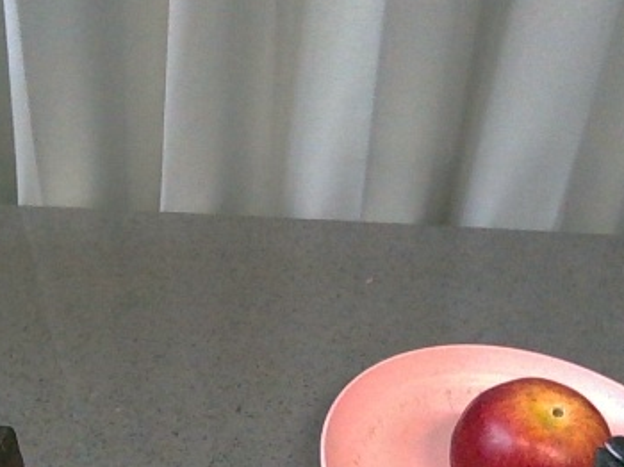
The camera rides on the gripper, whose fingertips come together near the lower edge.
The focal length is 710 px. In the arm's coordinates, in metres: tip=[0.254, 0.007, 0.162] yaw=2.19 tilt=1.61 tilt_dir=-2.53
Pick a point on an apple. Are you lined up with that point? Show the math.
Apple: pixel (526, 451)
Going straight down, the gripper lands: below the image
Offset right in the image ≈ 0.140 m
Offset up in the image ≈ 0.195 m
Image right, in the arm's axes = (cos(yaw), sin(yaw)) = (cos(2.19), sin(2.19)) = (-0.580, 0.814)
Image up, in the arm's axes = (-sin(yaw), cos(yaw)) = (-0.814, -0.580)
Move = offset right × image right + offset up × image up = 0.140 × (-0.580, 0.814) + 0.195 × (-0.814, -0.580) = (-0.240, 0.001) m
Goal = tip + move = (0.254, 0.007) + (-0.240, 0.001) = (0.014, 0.008) m
Distance to move = √((-0.240)² + 0.001²) = 0.240 m
Lined up (within 0.02 m)? 0.240 ≥ 0.02, so no
